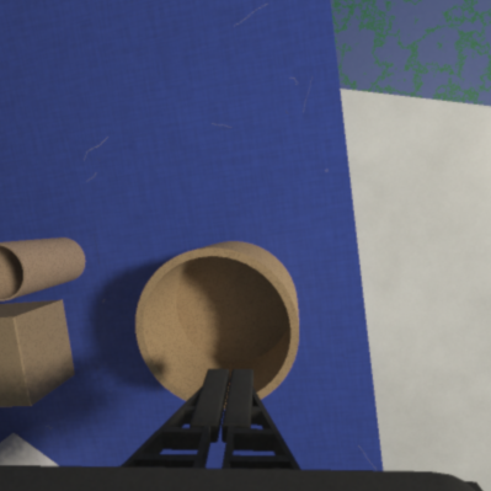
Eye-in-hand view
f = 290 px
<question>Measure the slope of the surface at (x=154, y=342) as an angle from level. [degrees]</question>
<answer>90 deg</answer>
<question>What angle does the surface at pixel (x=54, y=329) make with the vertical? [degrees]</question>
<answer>0 deg</answer>
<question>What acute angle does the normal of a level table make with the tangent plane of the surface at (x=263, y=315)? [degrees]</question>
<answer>90 deg</answer>
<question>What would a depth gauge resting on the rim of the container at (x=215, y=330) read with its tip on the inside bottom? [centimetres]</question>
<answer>4.6 centimeters</answer>
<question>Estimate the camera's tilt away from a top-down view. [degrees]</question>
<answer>11 deg</answer>
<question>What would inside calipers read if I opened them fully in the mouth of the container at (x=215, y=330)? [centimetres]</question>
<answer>8.4 centimeters</answer>
